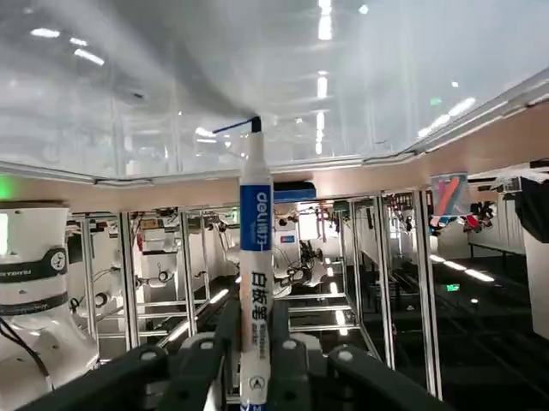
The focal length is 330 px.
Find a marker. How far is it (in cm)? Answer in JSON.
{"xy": [256, 283], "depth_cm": 13.8}
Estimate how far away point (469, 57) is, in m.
0.105
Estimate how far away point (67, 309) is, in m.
0.707
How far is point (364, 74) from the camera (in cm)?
11.3
